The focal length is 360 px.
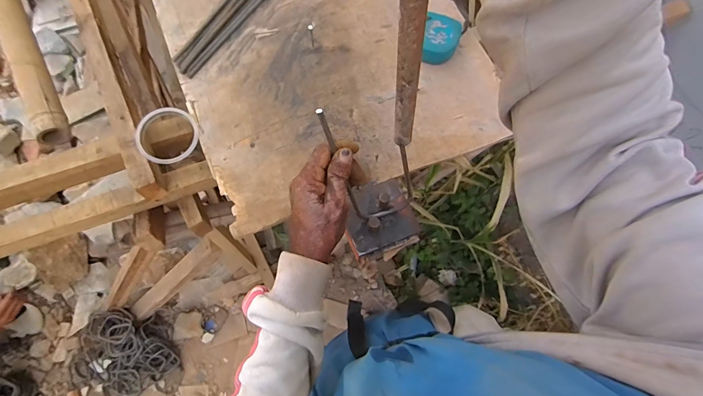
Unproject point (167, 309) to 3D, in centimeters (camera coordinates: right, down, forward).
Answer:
(-73.1, 44.4, 141.0)

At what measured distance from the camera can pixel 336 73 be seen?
1.952 ft

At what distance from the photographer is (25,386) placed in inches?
51.12

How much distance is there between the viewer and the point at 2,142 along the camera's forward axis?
1.521m

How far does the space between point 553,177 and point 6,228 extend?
0.751 meters

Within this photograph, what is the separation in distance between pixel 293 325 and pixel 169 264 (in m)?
1.160

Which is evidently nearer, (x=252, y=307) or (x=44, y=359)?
(x=252, y=307)

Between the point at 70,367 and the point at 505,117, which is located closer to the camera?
the point at 505,117

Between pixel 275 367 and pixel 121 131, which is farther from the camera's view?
pixel 121 131

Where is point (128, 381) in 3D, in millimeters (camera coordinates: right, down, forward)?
(-799, 657, 1271)

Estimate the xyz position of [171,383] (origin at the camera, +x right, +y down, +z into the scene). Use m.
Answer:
(-0.661, 0.679, 1.301)

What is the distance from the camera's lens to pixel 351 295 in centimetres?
141.8

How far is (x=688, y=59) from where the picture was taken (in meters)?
0.810

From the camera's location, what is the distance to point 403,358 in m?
0.362

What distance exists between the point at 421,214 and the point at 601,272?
1105mm

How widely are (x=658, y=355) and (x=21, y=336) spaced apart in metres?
1.875

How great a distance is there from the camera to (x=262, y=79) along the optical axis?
588mm

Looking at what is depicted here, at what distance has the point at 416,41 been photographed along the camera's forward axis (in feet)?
0.904

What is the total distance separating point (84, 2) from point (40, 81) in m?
0.168

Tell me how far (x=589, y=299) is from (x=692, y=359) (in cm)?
10.2

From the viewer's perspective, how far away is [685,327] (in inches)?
8.73

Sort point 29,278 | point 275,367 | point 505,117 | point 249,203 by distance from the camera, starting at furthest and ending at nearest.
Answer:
point 29,278 → point 249,203 → point 275,367 → point 505,117

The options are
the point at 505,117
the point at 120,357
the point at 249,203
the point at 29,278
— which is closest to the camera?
the point at 505,117
